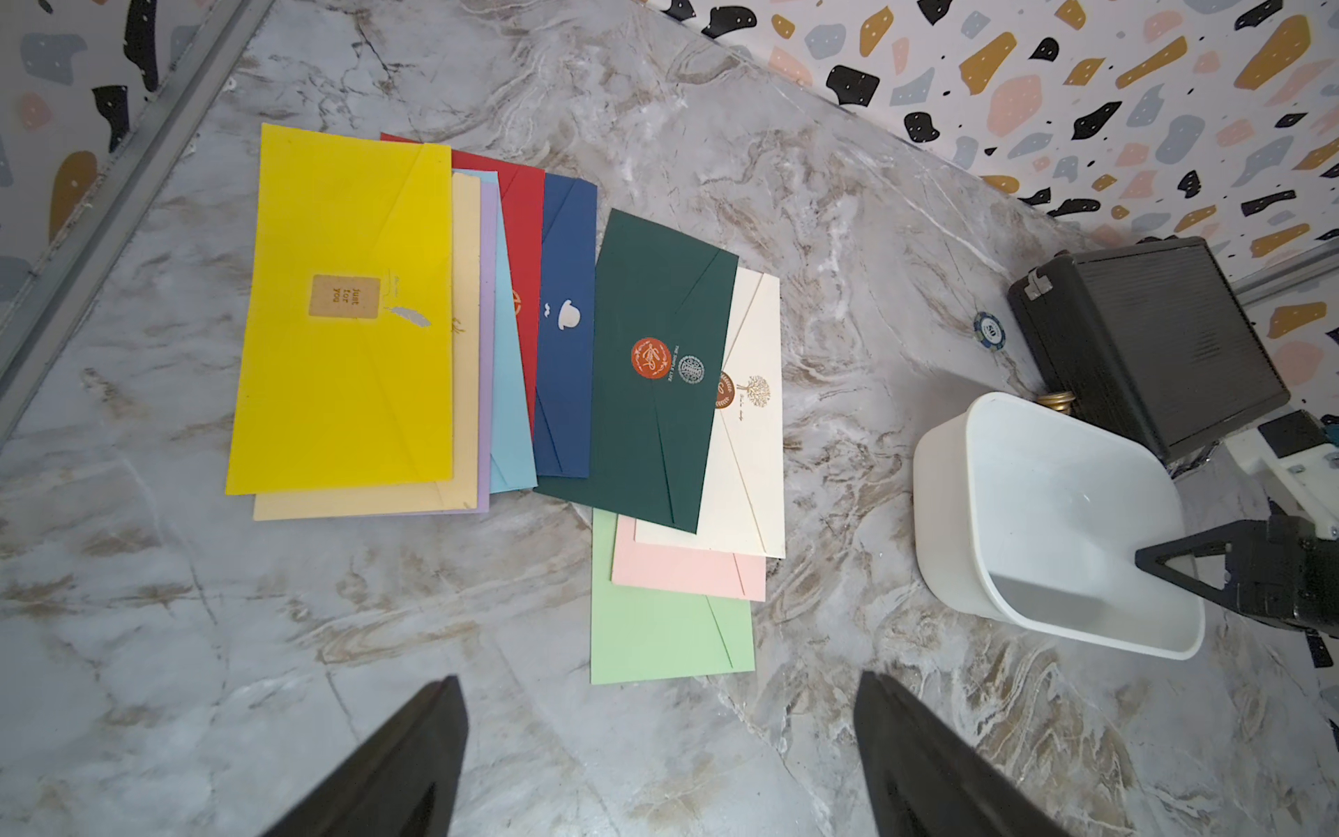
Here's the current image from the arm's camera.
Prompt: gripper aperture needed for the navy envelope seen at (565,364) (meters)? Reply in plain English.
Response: My estimate is 0.036 metres.

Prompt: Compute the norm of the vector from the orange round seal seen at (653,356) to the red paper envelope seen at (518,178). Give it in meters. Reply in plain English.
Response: Close to 0.158 metres.

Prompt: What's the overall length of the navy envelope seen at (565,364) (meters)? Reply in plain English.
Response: Estimated 0.217 metres.

